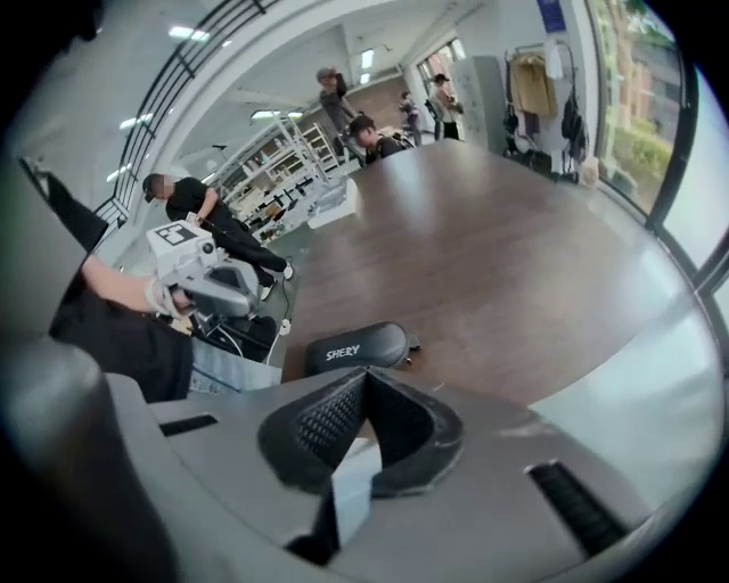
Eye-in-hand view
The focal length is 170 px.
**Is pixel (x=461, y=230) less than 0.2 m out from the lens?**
No

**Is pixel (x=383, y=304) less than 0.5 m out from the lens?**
Yes

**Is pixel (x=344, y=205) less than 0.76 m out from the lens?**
Yes

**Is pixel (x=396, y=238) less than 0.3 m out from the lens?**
No

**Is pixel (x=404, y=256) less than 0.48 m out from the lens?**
Yes

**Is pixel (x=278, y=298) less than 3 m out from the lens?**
Yes

